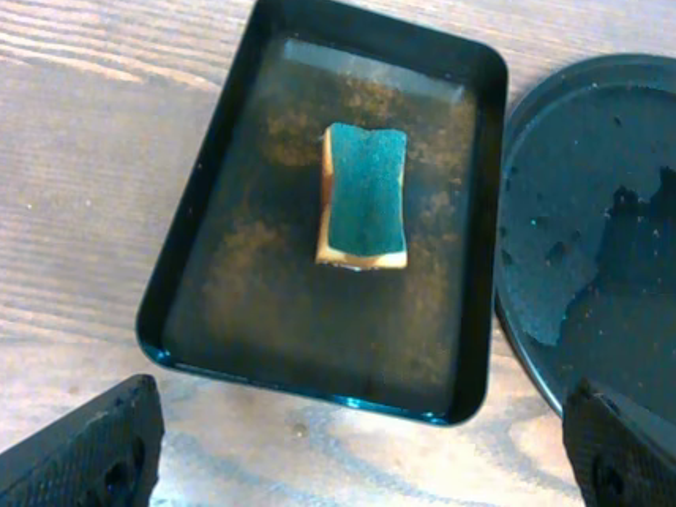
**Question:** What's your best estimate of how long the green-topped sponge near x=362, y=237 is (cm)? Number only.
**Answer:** 9.1

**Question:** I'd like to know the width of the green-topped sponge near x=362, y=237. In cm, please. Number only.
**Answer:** 4.9

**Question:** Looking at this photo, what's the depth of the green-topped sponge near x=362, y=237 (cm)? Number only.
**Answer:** 30.8

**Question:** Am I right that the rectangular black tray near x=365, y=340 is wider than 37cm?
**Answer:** no

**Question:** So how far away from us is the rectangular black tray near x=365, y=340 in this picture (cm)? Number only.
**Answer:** 31.0

